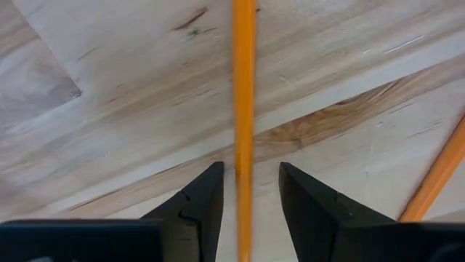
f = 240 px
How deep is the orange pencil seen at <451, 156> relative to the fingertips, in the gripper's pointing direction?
Around 0.6 cm.
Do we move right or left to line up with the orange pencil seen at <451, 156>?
Right.
